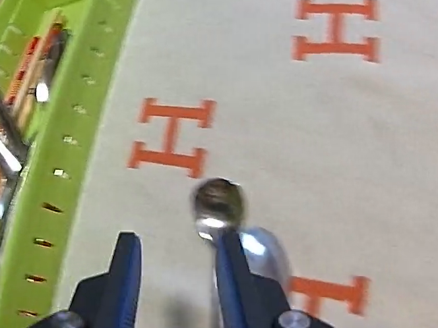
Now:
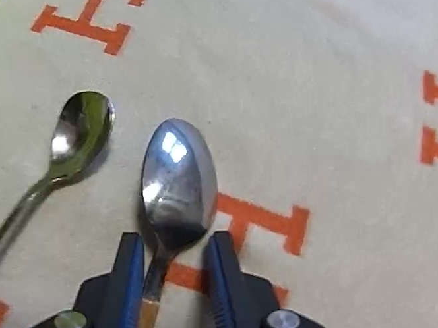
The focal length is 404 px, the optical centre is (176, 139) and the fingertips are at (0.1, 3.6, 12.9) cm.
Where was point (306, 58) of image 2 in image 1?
[350, 140]
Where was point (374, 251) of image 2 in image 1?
[426, 300]
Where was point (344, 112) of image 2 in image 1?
[388, 182]
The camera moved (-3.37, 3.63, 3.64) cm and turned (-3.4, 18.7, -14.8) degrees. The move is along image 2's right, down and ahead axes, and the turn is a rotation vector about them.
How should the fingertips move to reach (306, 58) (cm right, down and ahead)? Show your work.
Match in image 1: (350, 140)
Lens distortion: significant, but it mostly cancels in the depth
With the camera's turn undone = (350, 140) rotated by (3.4, -18.7, 14.8) degrees = (207, 142)
Parallax in x = 207 − 306 = -99 px
Pixels from centre = 207 − 176 = 31 px
Depth = (focal length × move right − pixels from centre × move ahead) / parallax = (404 × (-3.37) − 31 × 3.64) / (-99) = (-1361.48 − 112.84) / (-99) = -1474.32 / (-99) = 14.9 cm
Right of the camera ≈ 5.0 cm
Down from the camera ≈ -3.1 cm
Offset = (right, down, depth) − fingertips = (5.0, -3.1, 14.9) − (0.1, 3.6, 12.9) = (4.9, -6.7, 2.0) cm
Would the fingertips close on that exact spot? no
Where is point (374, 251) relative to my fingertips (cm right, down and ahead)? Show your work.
Match in image 1: (426, 300)
Lens distortion: too large to triangulate
Estimated depth ≈ 12.4 cm
Right of the camera ≈ 6.8 cm
Down from the camera ≈ 3.9 cm
Offset = (right, down, depth) − fingertips = (6.8, 3.9, 12.4) − (0.1, 3.6, 12.9) = (6.7, 0.3, -0.5) cm
Would the fingertips close on that exact spot? no
